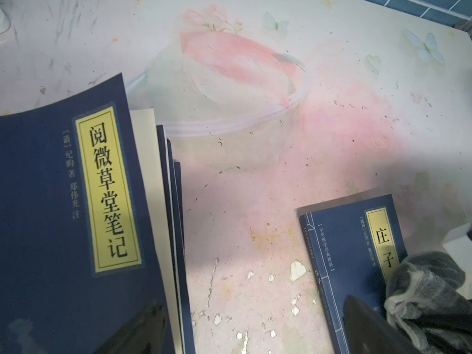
> To push the grey cloth located at (426,279) off the farther of the photo's left and right edges, which side of it do I poke, right or left?
right
> If the camera rolled a full turn around its lens axis, which side of the image would the grey cloth located at (426,279) be on, right or left?
right
